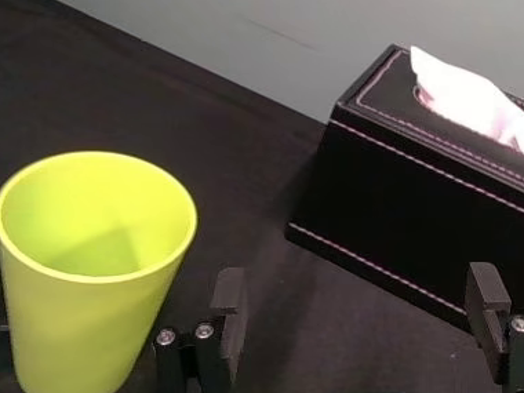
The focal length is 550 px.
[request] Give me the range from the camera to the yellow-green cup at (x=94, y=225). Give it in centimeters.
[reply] ~21.7 centimeters.
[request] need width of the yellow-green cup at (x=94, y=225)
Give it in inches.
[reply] ~2.2 inches.
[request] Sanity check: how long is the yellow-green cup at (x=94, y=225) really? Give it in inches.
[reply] ~3.6 inches.
